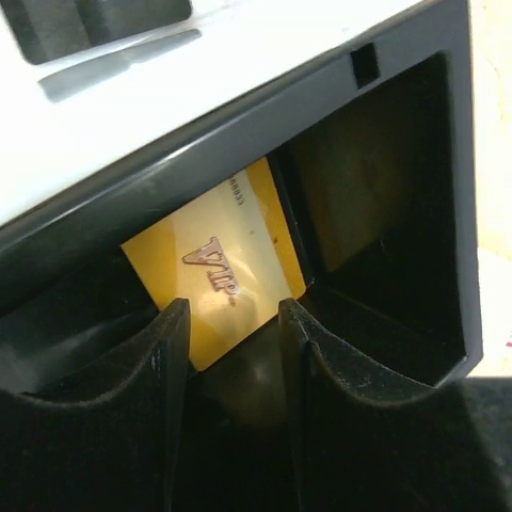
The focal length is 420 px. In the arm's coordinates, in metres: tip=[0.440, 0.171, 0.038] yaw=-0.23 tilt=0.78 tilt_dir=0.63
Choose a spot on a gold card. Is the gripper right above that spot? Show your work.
Gold card: at (222, 253)
Spot straight below the gripper: (207, 288)
Gap right in the image ≈ 0.006 m
Gap up in the image ≈ 0.014 m
Image right, in the arm's axes = (cos(yaw), sin(yaw)) = (cos(-0.23), sin(-0.23)) = (0.974, -0.228)
Image up, in the arm's axes = (-sin(yaw), cos(yaw)) = (0.228, 0.974)
Move = gap right × image right + gap up × image up = 0.006 × (0.974, -0.228) + 0.014 × (0.228, 0.974) = (0.009, 0.012) m
New position = tip + move = (0.440, 0.171) + (0.009, 0.012) = (0.449, 0.183) m
Distance to move = √(0.009² + 0.012²) = 0.015 m
Lined up (within 0.02 m)? 0.015 < 0.02, so yes
